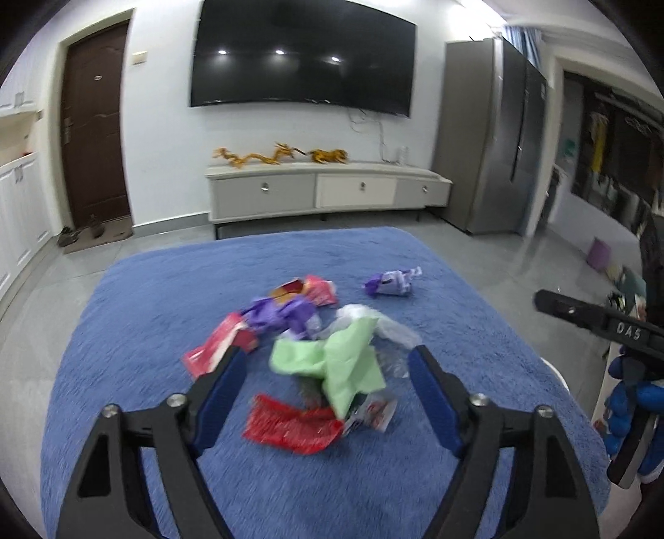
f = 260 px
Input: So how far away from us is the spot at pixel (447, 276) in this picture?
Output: 37.4 cm from the camera.
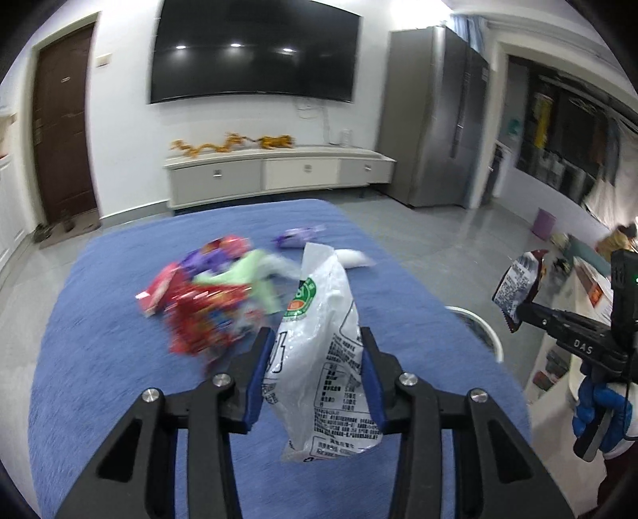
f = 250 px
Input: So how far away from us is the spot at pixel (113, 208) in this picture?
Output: 129.3 cm from the camera.
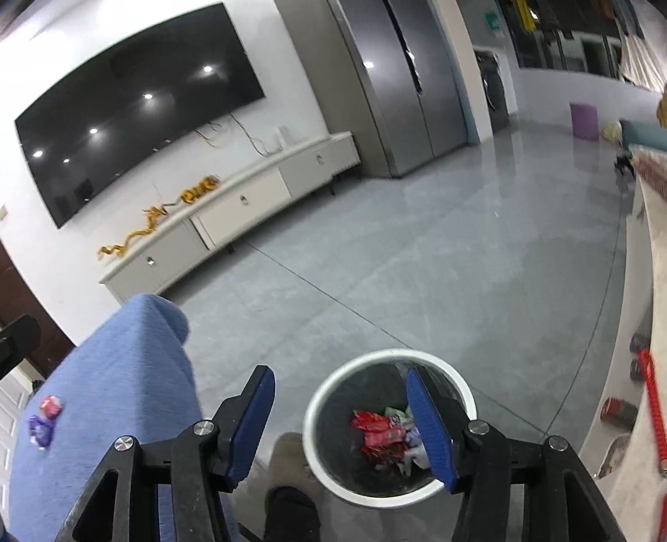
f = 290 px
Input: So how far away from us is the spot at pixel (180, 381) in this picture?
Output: 36.5 cm from the camera.
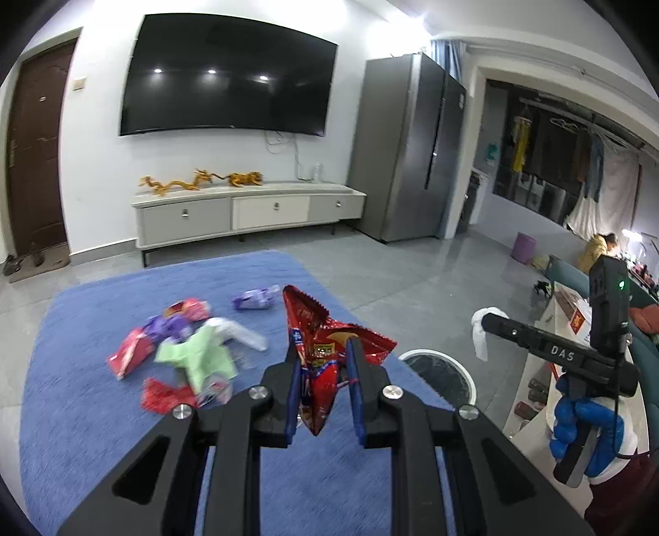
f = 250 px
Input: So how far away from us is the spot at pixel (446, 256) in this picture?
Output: 221.8 cm from the camera.
